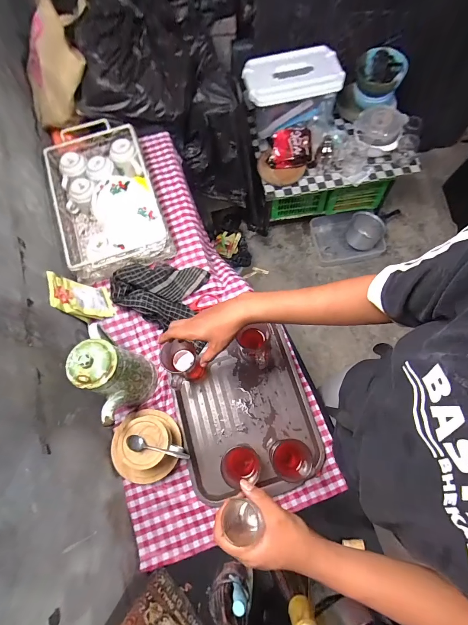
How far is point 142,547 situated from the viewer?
1.900ft

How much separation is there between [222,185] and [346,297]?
1.01 m

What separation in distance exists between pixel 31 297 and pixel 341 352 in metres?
1.31

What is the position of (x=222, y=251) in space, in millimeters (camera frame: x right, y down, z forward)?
(-51, -294, 1514)

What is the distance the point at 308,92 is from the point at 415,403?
1.46 metres

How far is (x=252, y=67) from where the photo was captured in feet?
4.34

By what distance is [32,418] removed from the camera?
0.45 m

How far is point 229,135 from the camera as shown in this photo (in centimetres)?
111.0

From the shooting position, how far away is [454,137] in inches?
73.82

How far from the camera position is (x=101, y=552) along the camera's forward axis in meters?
0.48

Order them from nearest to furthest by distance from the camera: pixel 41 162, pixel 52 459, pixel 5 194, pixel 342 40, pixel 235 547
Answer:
pixel 235 547 < pixel 52 459 < pixel 5 194 < pixel 41 162 < pixel 342 40

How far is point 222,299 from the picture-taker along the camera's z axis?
31.32 inches

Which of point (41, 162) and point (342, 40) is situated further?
point (342, 40)

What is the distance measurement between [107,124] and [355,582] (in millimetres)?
1122

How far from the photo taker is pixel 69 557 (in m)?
0.41

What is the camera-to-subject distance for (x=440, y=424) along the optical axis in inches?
9.52

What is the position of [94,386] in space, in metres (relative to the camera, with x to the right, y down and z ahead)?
(-0.257, 0.141, 0.533)

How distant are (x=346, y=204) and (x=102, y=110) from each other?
4.130 ft

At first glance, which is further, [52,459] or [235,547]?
[52,459]

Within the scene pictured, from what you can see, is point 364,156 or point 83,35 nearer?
point 83,35

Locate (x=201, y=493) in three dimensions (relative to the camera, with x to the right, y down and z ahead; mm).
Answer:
(-71, 409, 606)

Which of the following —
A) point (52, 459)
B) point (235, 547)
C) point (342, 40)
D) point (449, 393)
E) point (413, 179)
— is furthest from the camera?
point (413, 179)

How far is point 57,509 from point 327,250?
5.376 feet
